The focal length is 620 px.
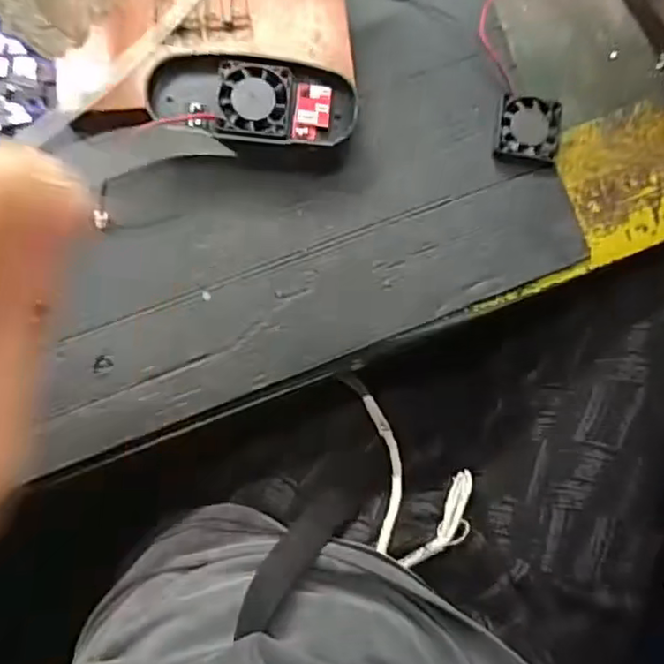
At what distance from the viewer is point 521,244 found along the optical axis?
0.377 metres

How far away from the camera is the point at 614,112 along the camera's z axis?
39.6 cm

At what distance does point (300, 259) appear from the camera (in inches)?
14.80

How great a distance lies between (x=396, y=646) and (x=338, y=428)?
6.06 inches

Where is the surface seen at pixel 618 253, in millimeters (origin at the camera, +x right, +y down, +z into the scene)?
(181, -49, 385)

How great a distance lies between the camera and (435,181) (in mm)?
386

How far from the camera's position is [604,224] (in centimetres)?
38.7

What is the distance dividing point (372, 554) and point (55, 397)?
0.223 m

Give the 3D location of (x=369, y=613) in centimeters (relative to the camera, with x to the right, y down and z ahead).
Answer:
(2.4, 17.3, 39.0)

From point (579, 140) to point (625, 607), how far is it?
1.095 ft

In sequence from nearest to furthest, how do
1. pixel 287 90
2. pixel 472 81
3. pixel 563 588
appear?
1. pixel 287 90
2. pixel 472 81
3. pixel 563 588

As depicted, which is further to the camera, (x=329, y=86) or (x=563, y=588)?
(x=563, y=588)

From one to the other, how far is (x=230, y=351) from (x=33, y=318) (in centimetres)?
22.0

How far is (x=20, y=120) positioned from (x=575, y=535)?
0.443m

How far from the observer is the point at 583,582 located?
42.6 centimetres

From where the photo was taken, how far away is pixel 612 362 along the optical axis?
42.4cm

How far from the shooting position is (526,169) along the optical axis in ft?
1.267

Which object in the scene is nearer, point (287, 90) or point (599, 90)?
point (287, 90)

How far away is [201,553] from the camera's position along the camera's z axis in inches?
16.47

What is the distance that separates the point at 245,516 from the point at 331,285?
17.0 cm

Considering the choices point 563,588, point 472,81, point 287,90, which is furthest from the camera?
point 563,588

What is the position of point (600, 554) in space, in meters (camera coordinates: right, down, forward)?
(0.186, 0.154, 0.429)

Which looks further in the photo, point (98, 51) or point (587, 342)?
point (587, 342)
